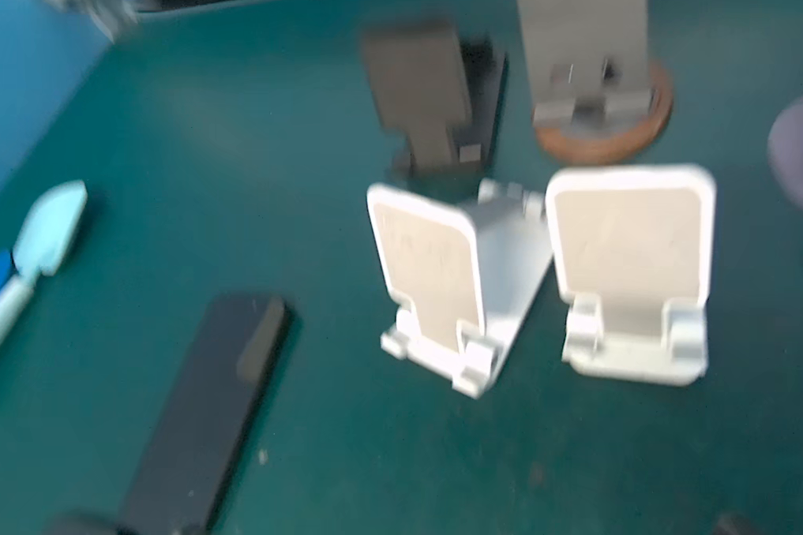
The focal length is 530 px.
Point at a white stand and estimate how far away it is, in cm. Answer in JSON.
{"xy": [464, 256], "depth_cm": 25.2}
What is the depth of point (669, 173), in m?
0.207
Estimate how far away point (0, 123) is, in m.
0.608
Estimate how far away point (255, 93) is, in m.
0.527
